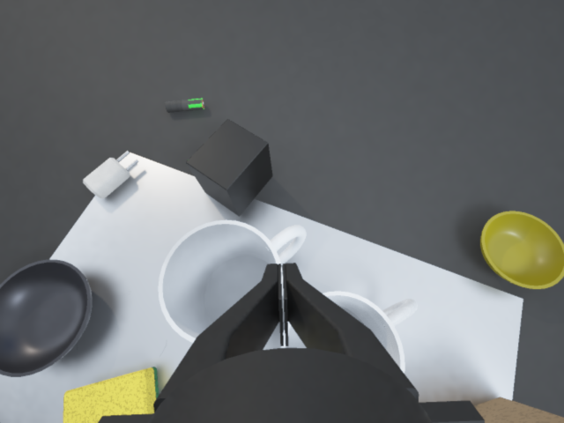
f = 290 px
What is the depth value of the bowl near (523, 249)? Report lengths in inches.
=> approx. 12.1 inches
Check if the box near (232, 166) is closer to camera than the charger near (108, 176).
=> yes
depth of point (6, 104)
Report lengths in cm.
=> approx. 42.0 centimetres
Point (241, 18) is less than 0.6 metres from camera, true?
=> yes
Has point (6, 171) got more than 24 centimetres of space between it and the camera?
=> yes
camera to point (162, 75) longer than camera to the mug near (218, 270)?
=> yes
